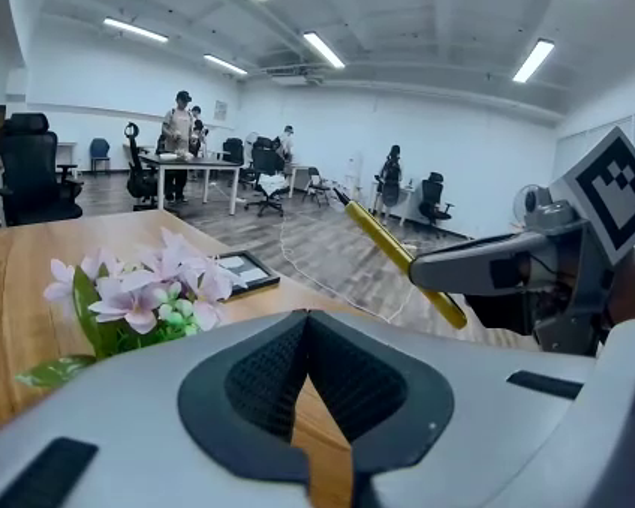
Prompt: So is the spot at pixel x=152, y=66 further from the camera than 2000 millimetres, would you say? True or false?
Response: True.

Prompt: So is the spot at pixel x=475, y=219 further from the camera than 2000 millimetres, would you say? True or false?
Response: True.

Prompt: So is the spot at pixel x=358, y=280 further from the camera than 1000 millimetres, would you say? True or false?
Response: True.

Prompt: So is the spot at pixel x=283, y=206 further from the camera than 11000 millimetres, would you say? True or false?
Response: False.

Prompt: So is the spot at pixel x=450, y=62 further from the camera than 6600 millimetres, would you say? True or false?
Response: False.

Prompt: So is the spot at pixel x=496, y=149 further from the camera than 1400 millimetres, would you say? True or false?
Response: True.

